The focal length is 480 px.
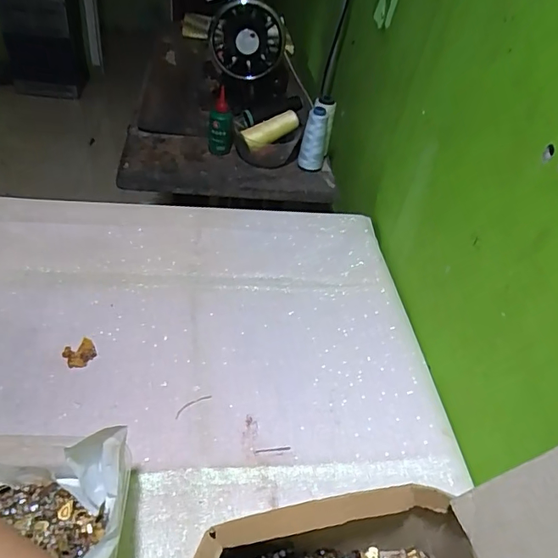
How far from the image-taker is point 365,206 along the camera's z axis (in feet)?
2.685

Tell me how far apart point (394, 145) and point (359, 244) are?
15.9 cm

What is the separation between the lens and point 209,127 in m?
0.863

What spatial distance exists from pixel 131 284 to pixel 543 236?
479 mm

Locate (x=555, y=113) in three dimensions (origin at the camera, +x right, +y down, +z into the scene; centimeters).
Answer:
(22.4, -13.5, 38.6)

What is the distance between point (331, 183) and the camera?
0.860 meters

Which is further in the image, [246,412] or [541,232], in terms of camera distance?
[246,412]

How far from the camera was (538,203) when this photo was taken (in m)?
0.407

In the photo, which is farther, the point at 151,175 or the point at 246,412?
the point at 151,175

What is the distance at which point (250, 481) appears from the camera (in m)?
0.455

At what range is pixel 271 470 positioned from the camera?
466 millimetres

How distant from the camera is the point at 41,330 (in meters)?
0.568

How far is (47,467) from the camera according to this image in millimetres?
404

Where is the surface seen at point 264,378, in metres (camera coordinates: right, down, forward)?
(-0.017, 0.115, 0.547)

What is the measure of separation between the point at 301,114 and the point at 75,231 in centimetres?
45.8

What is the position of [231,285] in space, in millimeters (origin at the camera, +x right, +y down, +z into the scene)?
(-66, 9, 650)

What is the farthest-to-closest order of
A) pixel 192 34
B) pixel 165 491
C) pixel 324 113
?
pixel 192 34, pixel 324 113, pixel 165 491

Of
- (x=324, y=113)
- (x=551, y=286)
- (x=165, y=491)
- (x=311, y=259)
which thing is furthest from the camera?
(x=324, y=113)

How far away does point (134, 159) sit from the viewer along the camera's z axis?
0.881 meters

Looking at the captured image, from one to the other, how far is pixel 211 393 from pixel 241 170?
18.17 inches

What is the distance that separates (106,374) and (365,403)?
293mm

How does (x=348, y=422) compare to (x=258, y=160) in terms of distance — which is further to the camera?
(x=258, y=160)

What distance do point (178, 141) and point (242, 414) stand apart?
60.1 centimetres
